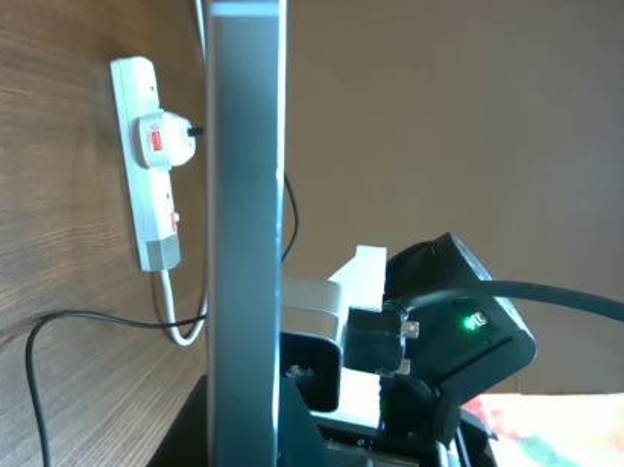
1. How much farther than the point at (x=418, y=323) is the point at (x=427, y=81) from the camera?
55.7cm
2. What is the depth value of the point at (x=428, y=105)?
78.9cm
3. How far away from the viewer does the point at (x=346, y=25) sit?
77.5cm
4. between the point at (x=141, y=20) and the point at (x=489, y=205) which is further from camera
the point at (x=489, y=205)
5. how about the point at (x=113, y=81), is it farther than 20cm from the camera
yes
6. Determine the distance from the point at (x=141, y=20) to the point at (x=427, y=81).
45.4cm
